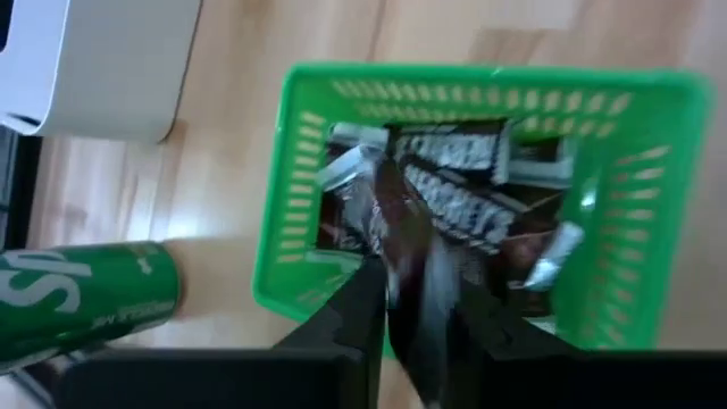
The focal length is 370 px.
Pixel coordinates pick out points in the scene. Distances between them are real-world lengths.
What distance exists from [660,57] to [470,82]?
3.54 inches

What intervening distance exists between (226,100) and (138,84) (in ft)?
0.189

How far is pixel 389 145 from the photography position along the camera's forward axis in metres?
0.175

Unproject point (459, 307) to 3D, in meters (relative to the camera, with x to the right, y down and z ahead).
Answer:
(0.018, 0.020, 0.073)

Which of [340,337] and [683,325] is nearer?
[340,337]

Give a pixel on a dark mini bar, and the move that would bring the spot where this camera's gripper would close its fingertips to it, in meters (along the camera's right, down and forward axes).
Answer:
(400, 232), offset (-0.002, -0.013, -0.018)

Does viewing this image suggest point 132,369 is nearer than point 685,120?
Yes

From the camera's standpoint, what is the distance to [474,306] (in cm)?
7.3

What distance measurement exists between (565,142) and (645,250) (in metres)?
0.062

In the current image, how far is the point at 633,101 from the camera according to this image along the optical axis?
0.119 m

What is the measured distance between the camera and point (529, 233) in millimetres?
144

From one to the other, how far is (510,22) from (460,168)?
0.274 feet

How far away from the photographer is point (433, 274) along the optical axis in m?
0.083

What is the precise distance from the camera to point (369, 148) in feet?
0.565

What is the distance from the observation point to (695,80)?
104 mm

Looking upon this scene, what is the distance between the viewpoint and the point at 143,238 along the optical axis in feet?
0.970

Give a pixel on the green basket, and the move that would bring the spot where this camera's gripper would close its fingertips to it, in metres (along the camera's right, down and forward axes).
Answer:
(307, 205), offset (-0.040, -0.020, 0.078)

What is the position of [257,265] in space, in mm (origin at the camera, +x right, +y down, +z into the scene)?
(-51, 27, 173)

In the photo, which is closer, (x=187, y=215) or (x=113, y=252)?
(x=113, y=252)
